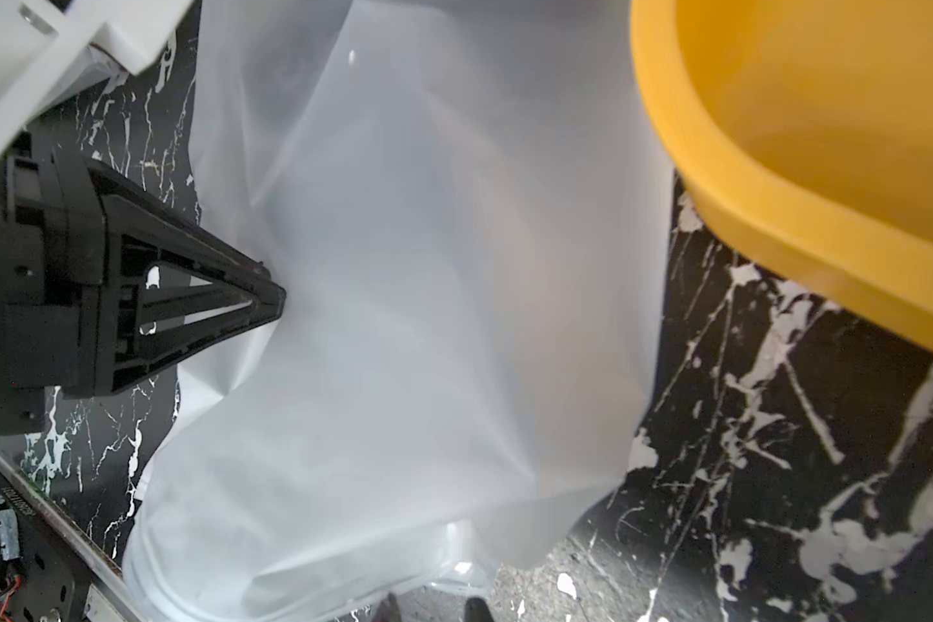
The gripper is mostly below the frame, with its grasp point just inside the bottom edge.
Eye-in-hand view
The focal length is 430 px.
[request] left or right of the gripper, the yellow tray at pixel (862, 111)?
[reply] right
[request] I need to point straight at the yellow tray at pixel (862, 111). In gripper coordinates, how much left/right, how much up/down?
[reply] 4.6 in right, then 3.7 in up
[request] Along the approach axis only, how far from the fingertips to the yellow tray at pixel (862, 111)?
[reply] 3.0 in
